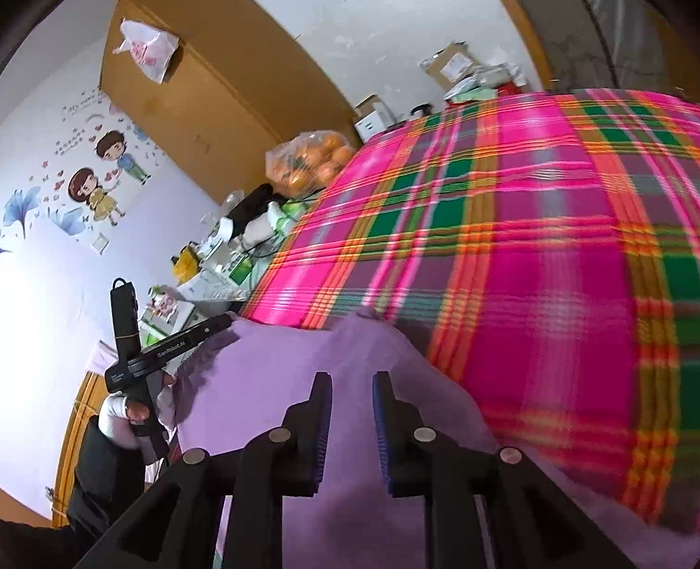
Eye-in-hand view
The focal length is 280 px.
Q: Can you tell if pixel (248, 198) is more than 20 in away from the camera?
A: yes
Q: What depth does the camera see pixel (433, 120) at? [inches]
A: About 17.1 in.
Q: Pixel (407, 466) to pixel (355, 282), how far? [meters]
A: About 0.206 m.
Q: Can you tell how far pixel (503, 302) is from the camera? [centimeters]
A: The depth is 16.1 cm.
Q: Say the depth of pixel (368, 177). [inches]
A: Approximately 16.2 in.
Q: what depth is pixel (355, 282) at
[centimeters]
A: Around 26.6 cm.
